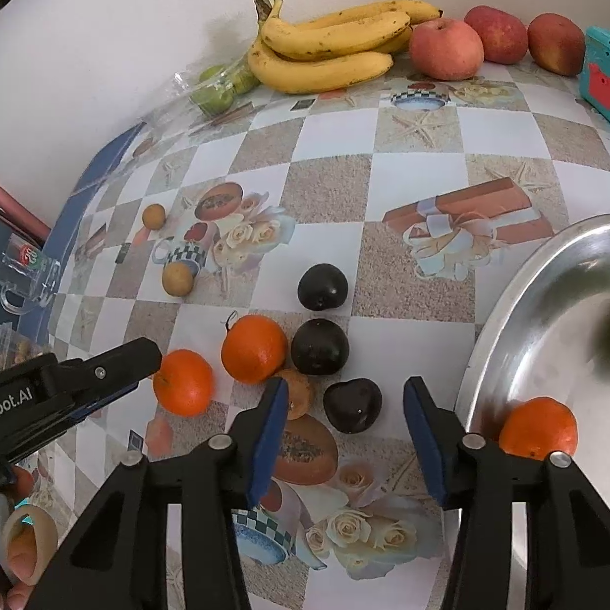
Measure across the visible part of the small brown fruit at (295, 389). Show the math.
Actual size ≈ 2.4 cm
Endpoints: (289, 368), (303, 416)
Size in pixels = sqrt((303 - 289)^2 + (416 - 368)^2) = 50 px
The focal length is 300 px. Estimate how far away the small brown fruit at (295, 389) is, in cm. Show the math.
Distance = focal length * actual size / size in pixels = 300 * 2.4 / 50 = 14.4 cm
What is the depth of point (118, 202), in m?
0.299
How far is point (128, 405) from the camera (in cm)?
18.7
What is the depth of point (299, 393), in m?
0.137
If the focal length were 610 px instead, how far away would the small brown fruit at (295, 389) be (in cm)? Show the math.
Distance = focal length * actual size / size in pixels = 610 * 2.4 / 50 = 29.3 cm
